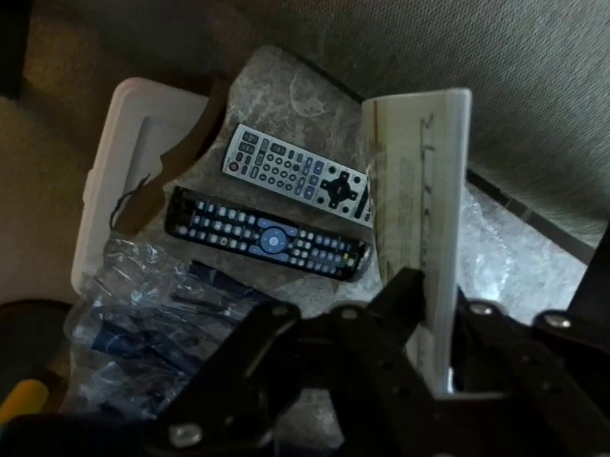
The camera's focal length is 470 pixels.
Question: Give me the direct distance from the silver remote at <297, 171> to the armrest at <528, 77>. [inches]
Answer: Around 8.6 inches.

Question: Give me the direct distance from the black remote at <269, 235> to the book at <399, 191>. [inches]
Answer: Around 12.1 inches.

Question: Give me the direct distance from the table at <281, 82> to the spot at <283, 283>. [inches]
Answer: Around 8.0 inches.

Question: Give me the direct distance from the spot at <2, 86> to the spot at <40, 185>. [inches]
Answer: Around 8.1 inches.

